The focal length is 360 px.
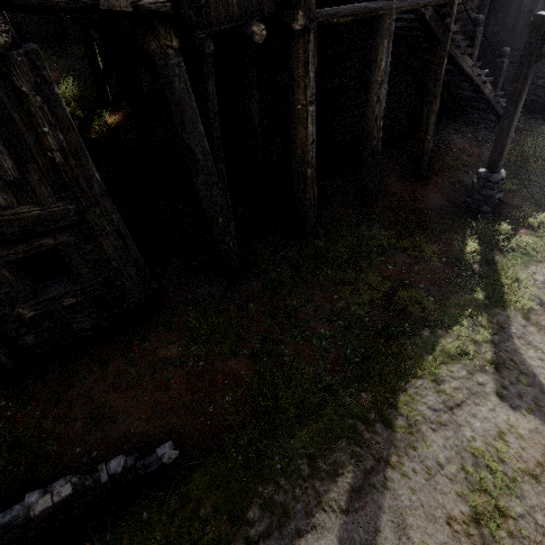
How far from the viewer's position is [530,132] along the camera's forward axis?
1365cm

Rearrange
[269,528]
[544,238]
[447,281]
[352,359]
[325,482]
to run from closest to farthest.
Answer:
[269,528], [325,482], [352,359], [447,281], [544,238]

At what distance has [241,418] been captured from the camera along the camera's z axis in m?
5.89

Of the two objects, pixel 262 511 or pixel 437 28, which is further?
pixel 437 28

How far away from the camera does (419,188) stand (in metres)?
11.3

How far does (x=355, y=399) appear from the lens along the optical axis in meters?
6.15

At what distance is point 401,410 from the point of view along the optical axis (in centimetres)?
593

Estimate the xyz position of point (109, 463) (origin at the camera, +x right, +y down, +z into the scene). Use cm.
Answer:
(-215, 249, 496)

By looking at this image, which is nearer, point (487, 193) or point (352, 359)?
point (352, 359)

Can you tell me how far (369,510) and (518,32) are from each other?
18.1 meters

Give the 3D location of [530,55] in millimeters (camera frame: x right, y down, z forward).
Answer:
(5573, -4686, 7404)

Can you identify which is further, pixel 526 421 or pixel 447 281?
pixel 447 281

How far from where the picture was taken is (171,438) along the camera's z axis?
5809 millimetres

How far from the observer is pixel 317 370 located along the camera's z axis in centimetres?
660

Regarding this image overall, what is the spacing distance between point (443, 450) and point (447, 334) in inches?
89.3

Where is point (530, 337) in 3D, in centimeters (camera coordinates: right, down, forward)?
(480, 118, 685)

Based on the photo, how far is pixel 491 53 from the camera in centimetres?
1505

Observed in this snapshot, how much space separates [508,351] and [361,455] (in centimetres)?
344

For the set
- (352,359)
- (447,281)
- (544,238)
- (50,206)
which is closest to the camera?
(50,206)

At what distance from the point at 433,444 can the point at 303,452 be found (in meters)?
1.90

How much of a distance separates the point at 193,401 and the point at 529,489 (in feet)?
16.2

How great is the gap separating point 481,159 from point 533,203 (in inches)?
115

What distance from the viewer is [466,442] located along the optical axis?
18.2 ft
